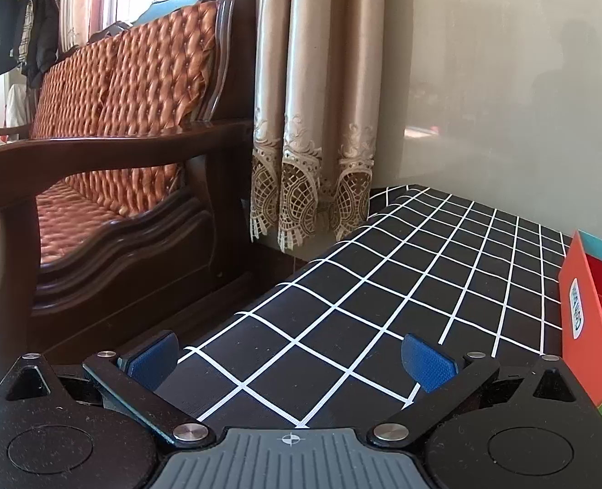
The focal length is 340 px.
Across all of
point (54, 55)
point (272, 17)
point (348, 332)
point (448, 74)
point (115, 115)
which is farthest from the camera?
point (54, 55)

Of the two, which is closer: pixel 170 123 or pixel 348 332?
pixel 348 332

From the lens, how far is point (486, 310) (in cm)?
24.3

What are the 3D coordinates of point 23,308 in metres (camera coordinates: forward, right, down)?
(0.361, -0.394, 0.090)

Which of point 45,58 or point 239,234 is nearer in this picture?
point 239,234

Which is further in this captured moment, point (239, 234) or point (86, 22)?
point (86, 22)

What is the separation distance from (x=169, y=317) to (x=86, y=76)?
93.0 cm

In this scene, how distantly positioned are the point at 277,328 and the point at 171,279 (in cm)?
44.6

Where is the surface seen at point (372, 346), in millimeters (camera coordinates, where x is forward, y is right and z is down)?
(204, 45, 64)

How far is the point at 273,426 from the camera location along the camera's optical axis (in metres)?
0.146

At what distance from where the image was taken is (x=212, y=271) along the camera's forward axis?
682 mm

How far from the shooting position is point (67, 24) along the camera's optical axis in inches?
46.01

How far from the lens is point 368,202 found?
603 mm

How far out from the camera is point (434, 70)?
1.659ft

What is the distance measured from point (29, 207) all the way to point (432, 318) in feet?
1.541

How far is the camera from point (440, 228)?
38.4 cm

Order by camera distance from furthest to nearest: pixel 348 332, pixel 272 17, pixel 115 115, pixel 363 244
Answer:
pixel 115 115, pixel 272 17, pixel 363 244, pixel 348 332

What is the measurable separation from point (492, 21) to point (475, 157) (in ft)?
0.809

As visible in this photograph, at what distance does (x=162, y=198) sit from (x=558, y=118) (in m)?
0.748

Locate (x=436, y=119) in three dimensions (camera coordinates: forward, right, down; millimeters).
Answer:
(535, 238, -218)

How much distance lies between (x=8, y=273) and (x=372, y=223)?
1.558ft

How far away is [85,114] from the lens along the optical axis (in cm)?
89.7

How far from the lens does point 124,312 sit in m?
0.522
